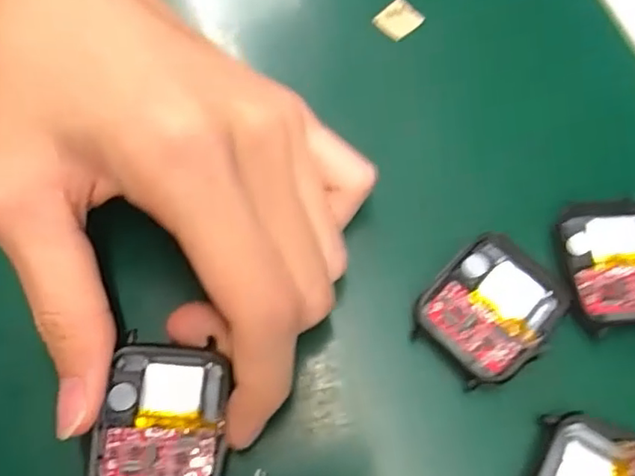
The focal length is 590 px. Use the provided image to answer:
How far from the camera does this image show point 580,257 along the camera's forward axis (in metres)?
0.20

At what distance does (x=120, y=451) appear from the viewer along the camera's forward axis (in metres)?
0.17

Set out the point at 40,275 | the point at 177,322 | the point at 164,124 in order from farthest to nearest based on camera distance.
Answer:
the point at 177,322
the point at 40,275
the point at 164,124

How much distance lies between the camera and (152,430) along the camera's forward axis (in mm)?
175

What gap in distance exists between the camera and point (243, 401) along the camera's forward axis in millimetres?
164

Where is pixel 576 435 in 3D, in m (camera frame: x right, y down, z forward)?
(0.077, 0.059, 0.177)

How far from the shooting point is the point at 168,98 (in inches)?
5.76

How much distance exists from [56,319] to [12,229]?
2.7cm

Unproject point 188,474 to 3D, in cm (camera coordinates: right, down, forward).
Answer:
(-3.7, 6.7, 17.5)

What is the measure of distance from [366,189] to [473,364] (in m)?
0.07

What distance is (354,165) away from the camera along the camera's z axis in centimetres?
19.4

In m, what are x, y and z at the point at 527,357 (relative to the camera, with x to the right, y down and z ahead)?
(0.065, 0.037, 0.183)

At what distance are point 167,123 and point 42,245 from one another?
52 mm

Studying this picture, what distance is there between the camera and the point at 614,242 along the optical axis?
0.20m

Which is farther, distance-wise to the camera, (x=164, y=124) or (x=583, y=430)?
(x=583, y=430)

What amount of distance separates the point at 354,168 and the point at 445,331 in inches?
2.37

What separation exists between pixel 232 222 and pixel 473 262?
0.09 metres

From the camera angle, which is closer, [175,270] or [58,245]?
[58,245]

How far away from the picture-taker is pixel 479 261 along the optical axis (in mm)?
196

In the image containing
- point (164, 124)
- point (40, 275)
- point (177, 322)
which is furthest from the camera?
point (177, 322)

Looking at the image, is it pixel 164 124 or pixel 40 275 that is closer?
pixel 164 124

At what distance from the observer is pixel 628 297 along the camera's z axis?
0.19m

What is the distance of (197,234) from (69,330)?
0.164 feet
